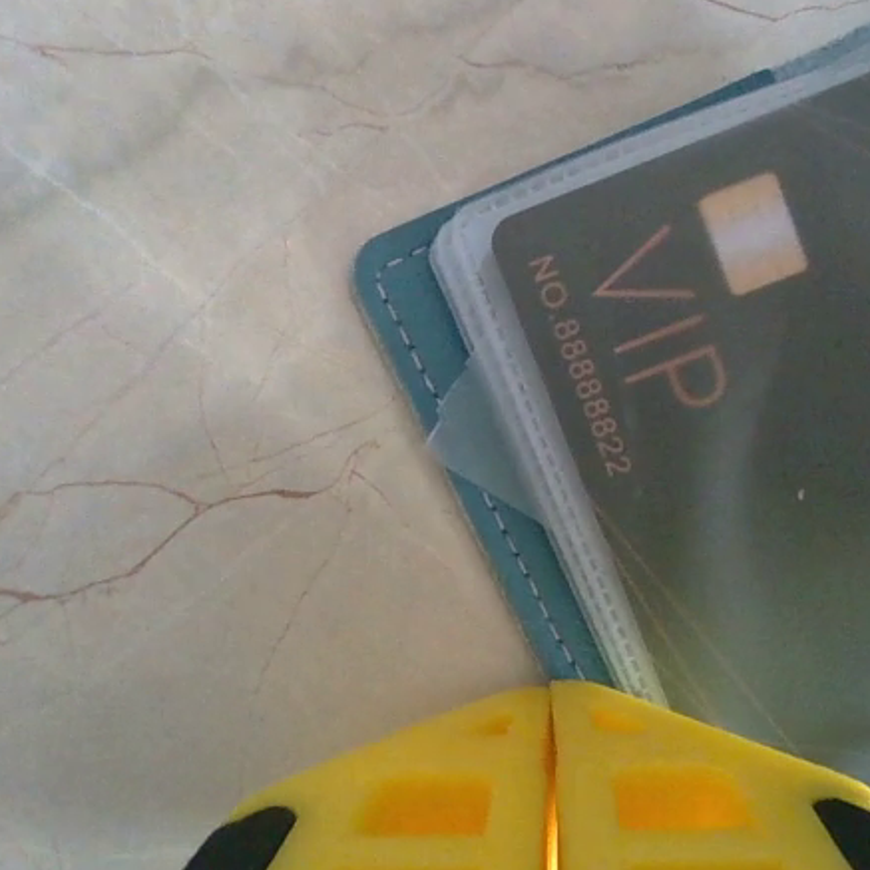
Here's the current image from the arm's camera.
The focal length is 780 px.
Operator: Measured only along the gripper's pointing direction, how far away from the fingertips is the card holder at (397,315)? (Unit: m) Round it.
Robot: 0.02
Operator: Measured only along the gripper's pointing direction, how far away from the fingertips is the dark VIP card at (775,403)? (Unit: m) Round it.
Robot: 0.01
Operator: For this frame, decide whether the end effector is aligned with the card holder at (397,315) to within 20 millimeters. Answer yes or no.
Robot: No.
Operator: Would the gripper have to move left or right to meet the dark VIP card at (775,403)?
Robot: right
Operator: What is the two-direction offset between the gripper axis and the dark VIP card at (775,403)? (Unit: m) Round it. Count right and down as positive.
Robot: [0.02, -0.04]
